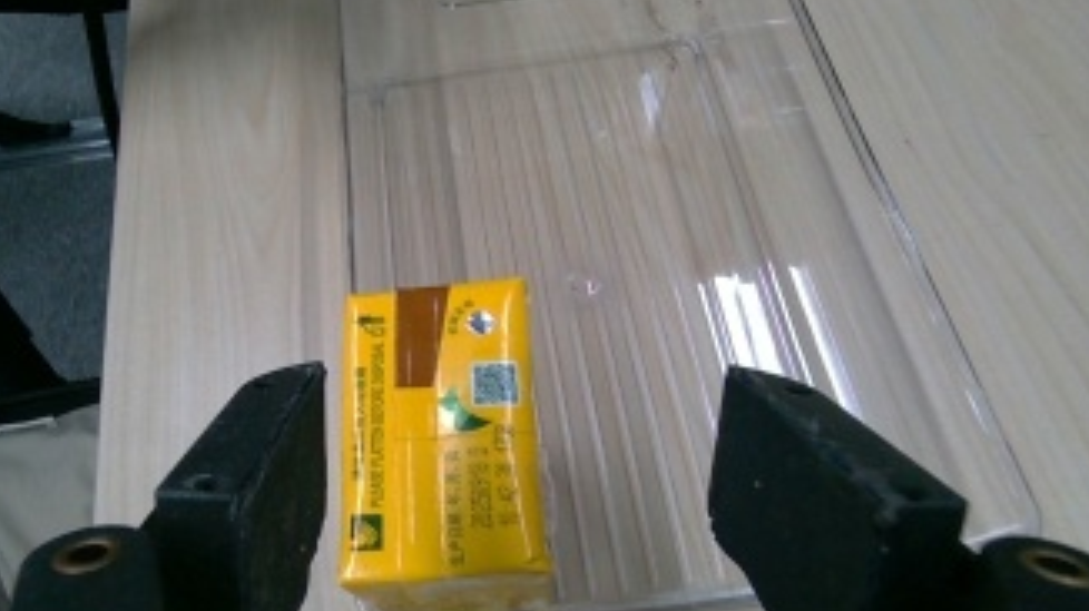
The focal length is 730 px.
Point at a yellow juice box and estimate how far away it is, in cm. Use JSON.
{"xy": [442, 562], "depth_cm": 13.5}
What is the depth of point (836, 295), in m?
0.276
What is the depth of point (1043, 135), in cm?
30.0
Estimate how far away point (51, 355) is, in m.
1.053
